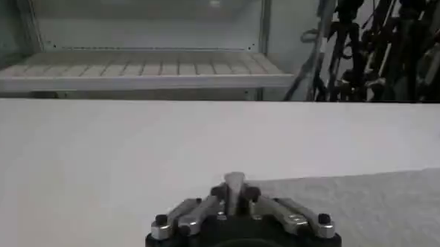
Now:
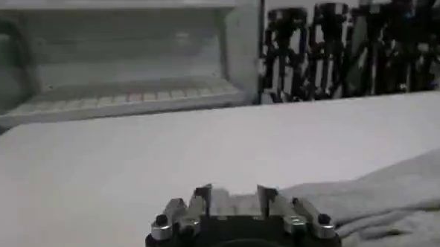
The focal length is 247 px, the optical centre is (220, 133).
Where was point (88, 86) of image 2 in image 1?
[97, 50]
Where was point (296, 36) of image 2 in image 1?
[368, 6]
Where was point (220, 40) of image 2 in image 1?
[263, 5]
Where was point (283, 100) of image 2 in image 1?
[335, 89]
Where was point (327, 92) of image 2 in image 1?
[392, 84]
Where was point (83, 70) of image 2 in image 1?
[92, 29]
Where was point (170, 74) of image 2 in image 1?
[197, 44]
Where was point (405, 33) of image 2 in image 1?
out of view
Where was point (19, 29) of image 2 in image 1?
out of view
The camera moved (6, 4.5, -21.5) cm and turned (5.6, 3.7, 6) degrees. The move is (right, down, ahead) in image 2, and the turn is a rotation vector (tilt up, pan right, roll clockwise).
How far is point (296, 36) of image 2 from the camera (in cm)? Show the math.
Same point in image 1: (368, 6)
Lens distortion: small
Without the rotation = (368, 6) rotated by (-5.6, -3.7, -6) degrees = (330, 26)
Shift in x = 330 − 296 = 34 px
Pixels from centre = 330 − 220 = 110 px
Depth = (focal length × move right − pixels from centre × move ahead) / shift = (247 × 6 − 110 × (-21.5)) / 34 = (1482 − (-2365)) / 34 = 3847 / 34 = 113.1 cm
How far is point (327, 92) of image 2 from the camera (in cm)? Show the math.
Same point in image 1: (392, 84)
Lens distortion: small
Without the rotation = (392, 84) rotated by (-5.6, -3.7, -6) degrees = (362, 94)
Shift in x = 362 − 327 = 35 px
Pixels from centre = 362 − 220 = 142 px
Depth = (focal length × move right − pixels from centre × move ahead) / shift = (247 × 6 − 142 × (-21.5)) / 35 = (1482 − (-3053)) / 35 = 4535 / 35 = 129.6 cm
